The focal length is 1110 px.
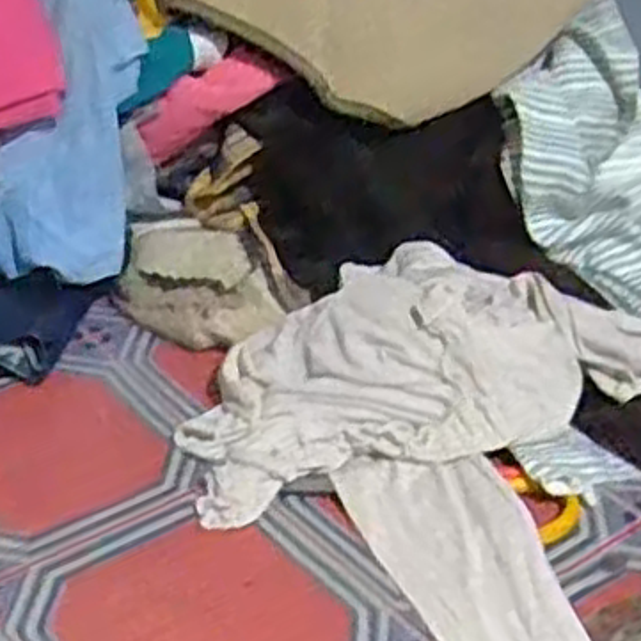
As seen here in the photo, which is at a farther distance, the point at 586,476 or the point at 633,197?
the point at 633,197

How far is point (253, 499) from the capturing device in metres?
0.624

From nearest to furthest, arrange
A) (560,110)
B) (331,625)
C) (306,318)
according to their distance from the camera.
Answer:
(331,625), (306,318), (560,110)

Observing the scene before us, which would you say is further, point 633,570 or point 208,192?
point 208,192

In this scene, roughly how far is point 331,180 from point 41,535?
12.82 inches

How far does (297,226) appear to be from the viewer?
2.602ft

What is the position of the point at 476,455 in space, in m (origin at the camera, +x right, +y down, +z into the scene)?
(0.089, 0.077, 0.648)

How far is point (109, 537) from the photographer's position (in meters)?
0.598

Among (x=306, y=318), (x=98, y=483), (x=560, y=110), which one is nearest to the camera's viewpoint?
(x=98, y=483)

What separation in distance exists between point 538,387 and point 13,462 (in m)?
0.318

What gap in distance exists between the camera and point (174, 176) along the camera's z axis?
2.575 ft

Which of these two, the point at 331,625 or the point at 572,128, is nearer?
the point at 331,625

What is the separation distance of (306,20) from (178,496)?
33.8 cm

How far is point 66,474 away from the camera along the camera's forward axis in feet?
2.095

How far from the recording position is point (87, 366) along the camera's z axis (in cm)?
73.0

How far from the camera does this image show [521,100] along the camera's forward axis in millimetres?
781

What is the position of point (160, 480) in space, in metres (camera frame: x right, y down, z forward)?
(-0.092, 0.092, 0.638)

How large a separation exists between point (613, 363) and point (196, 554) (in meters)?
0.296

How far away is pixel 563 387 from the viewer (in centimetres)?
68.8

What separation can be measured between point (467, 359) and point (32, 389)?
0.275 meters

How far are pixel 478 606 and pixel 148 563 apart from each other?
0.171 metres

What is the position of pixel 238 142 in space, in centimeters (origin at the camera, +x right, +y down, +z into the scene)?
(-5.7, -12.4, 76.9)

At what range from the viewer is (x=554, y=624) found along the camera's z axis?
556 mm
